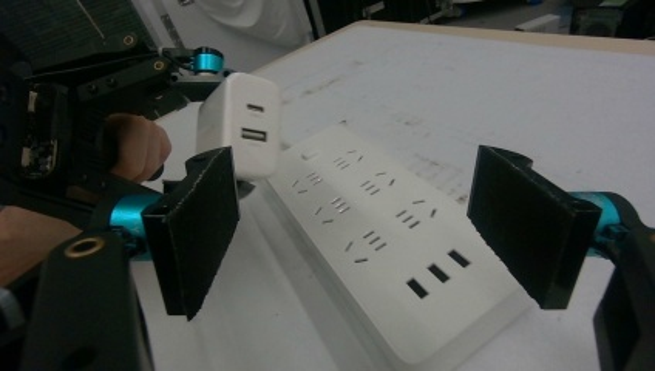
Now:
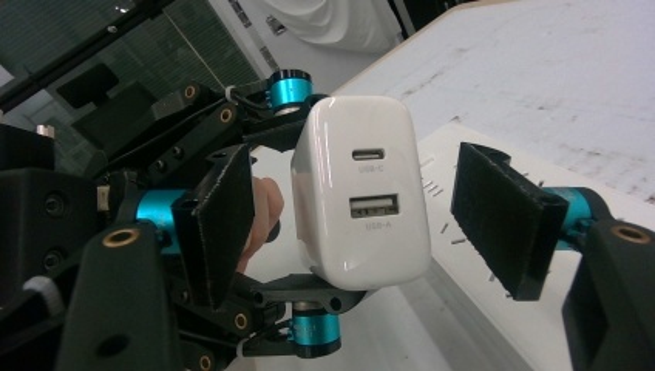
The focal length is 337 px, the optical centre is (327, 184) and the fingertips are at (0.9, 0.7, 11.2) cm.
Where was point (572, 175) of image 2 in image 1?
[416, 178]
